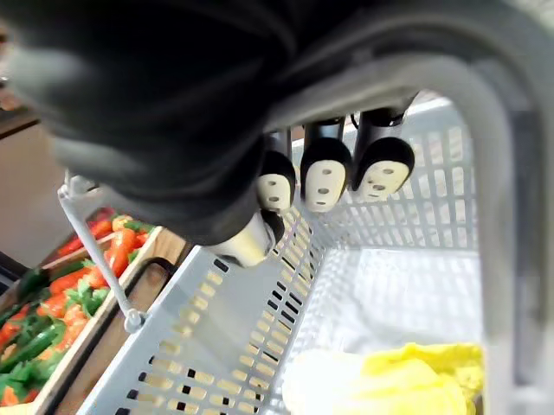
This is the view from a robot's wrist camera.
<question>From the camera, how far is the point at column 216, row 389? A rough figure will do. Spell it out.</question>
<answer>twenty-six centimetres</answer>
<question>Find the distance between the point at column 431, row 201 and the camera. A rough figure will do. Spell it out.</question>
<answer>twenty-seven centimetres</answer>
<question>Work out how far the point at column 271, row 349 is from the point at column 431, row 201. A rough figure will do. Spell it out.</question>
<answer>twenty-four centimetres</answer>
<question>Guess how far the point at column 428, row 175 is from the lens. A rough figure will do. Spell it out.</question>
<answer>twenty-four centimetres</answer>
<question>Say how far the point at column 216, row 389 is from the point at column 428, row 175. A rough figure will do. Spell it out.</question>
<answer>twenty-nine centimetres</answer>
